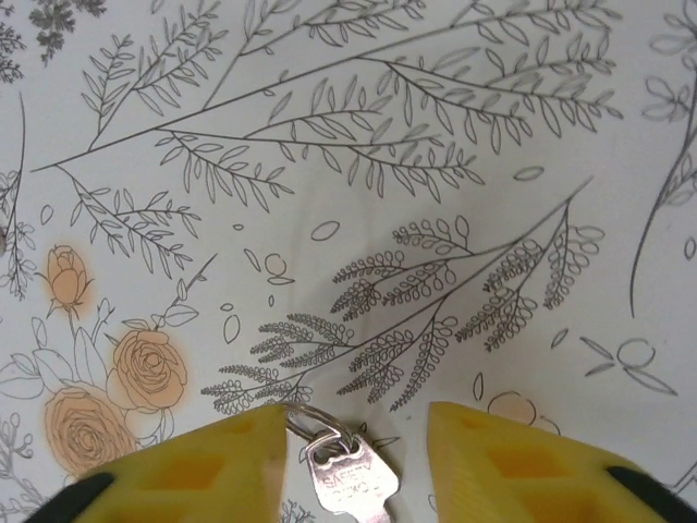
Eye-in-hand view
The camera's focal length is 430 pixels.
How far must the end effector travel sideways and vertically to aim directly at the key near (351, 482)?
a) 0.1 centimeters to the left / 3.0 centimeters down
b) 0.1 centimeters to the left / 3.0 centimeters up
a

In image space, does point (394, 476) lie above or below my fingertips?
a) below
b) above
a

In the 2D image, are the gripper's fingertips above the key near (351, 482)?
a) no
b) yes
b

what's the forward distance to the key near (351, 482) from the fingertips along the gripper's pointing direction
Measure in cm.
0.8 centimeters

